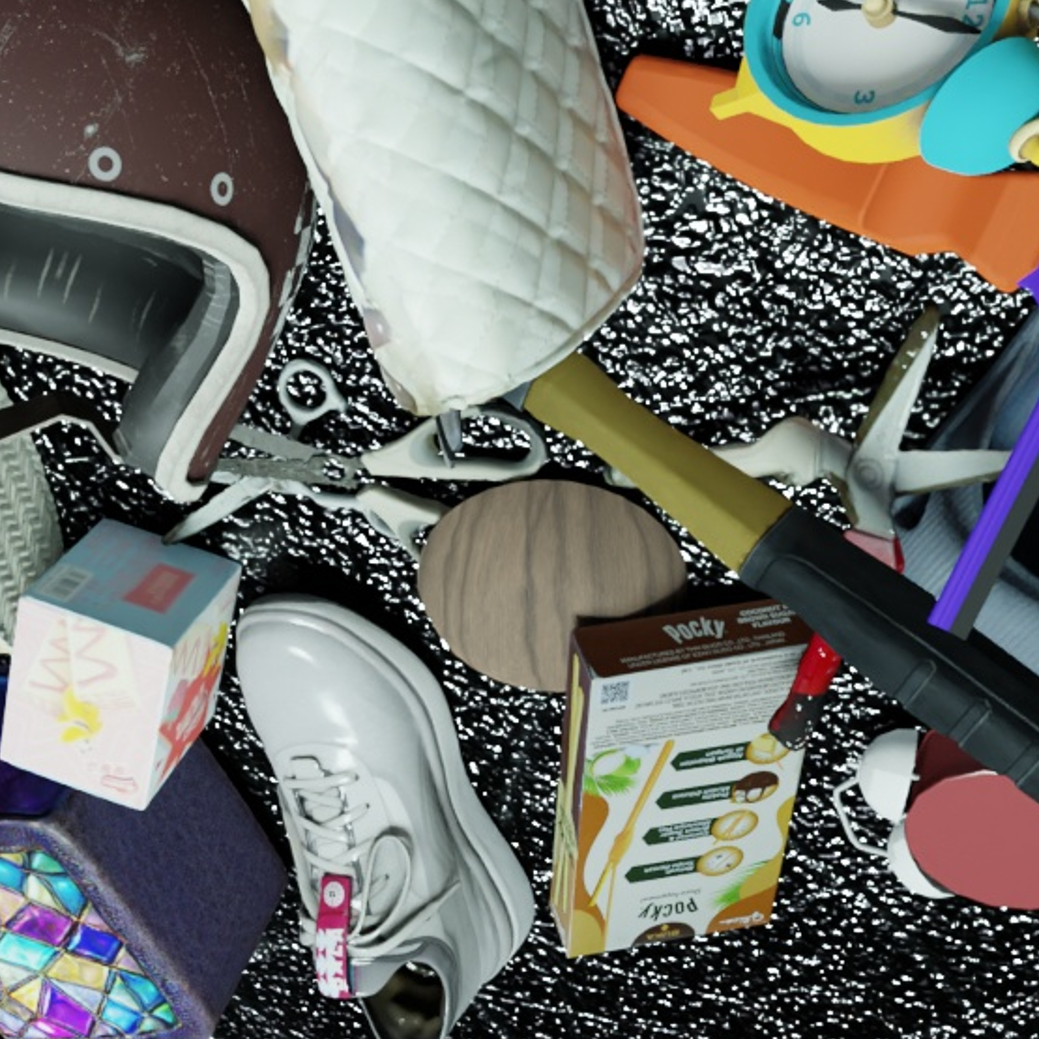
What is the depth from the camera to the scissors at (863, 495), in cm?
65.5
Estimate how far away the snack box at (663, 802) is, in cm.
77.4
